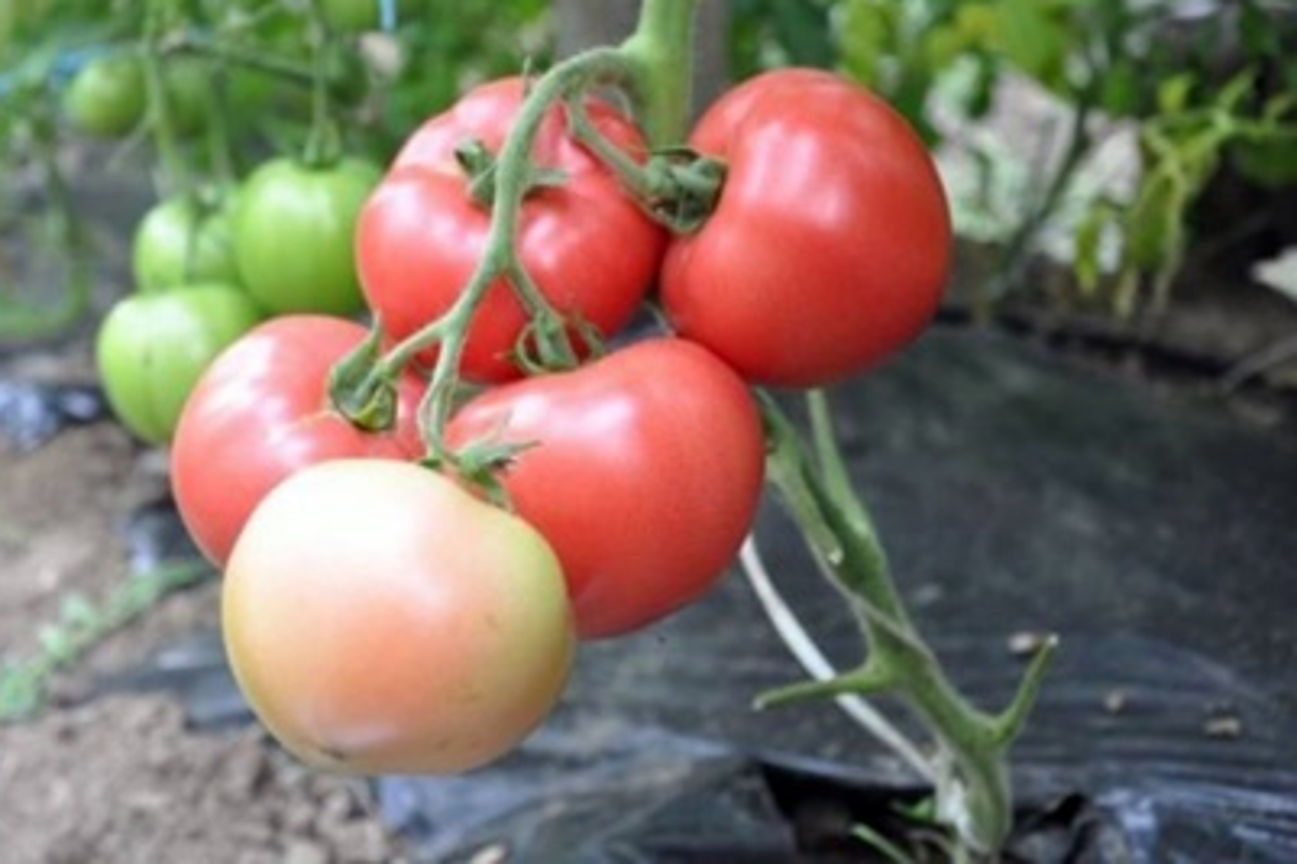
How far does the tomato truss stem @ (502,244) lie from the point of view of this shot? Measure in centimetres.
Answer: 61.8 centimetres
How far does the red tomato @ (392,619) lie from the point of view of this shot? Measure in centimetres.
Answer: 57.6 centimetres
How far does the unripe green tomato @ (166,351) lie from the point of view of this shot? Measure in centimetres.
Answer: 90.0 centimetres
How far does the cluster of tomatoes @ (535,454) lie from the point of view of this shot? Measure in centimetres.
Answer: 62.0 centimetres
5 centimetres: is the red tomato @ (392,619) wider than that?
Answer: Yep
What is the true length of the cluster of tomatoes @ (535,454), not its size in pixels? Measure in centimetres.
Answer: 20.6 centimetres
